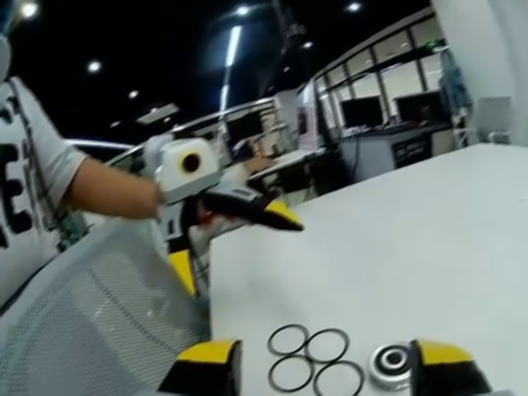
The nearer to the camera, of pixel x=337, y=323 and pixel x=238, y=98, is pixel x=337, y=323.
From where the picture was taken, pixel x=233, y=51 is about 119.3 inches away.
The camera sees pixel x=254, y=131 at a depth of 148.8 inches.
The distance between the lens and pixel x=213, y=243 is 24.3 inches.
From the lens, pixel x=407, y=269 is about 10.2 inches away.
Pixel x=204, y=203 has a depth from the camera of 10.8 inches.
